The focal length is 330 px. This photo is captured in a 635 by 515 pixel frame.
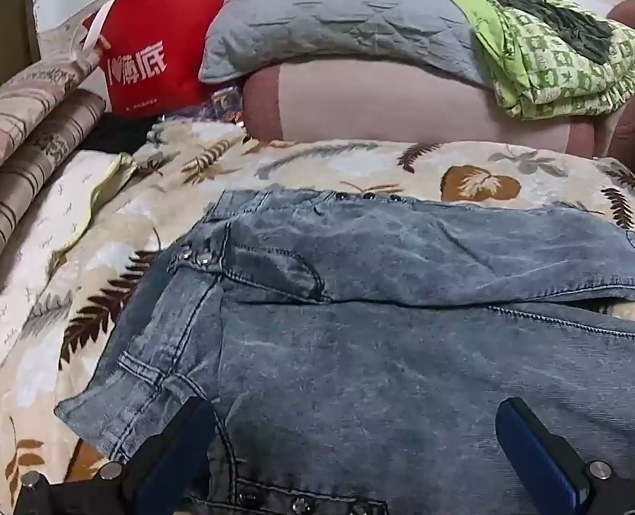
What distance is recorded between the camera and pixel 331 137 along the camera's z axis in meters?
0.646

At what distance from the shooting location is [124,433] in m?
0.170

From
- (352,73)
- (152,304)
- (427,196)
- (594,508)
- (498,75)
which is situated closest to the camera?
(594,508)

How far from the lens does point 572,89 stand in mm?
425

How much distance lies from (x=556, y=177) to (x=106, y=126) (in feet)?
3.042

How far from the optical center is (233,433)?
17.2 cm

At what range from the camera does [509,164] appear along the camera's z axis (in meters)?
0.493

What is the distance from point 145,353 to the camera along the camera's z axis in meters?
0.224

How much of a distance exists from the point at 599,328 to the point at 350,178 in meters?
0.365

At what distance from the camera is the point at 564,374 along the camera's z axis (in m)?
0.190

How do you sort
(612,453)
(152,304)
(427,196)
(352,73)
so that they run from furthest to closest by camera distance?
(352,73) → (427,196) → (152,304) → (612,453)

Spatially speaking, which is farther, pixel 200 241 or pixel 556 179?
pixel 556 179

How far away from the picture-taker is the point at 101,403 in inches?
7.43

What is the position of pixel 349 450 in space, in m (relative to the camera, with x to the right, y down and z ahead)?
(0.017, 0.113, 0.169)

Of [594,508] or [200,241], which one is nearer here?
[594,508]

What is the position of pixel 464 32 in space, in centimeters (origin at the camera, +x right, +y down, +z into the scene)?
(26.2, -45.2, 48.5)

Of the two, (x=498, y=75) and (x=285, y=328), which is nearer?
(x=285, y=328)

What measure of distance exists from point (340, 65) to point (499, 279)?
0.541 m

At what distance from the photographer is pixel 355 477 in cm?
15.6

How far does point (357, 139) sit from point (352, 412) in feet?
1.855

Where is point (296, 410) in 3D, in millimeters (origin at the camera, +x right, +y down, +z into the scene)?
(-15, 94, 189)

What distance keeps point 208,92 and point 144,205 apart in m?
0.383

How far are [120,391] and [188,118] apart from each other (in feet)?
2.117
